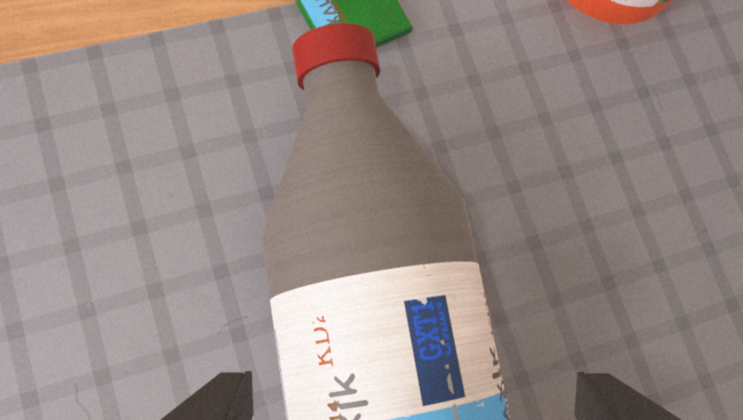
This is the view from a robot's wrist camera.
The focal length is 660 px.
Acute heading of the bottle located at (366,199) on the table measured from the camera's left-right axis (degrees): 80 deg
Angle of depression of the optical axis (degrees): 74 deg
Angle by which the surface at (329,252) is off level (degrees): 27 deg
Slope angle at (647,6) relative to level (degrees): 89 deg
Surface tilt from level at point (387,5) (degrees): 0 deg
